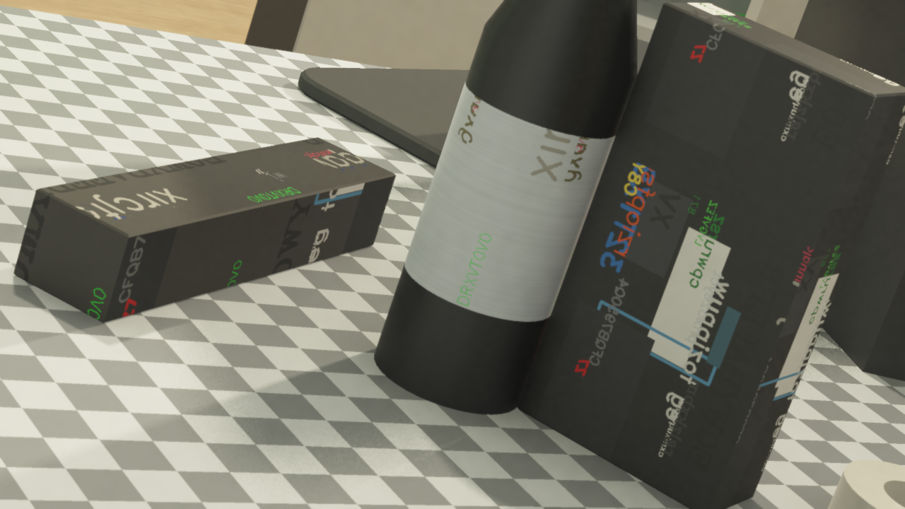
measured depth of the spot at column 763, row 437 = 78cm
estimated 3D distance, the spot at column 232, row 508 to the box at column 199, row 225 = 16cm
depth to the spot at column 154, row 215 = 77cm
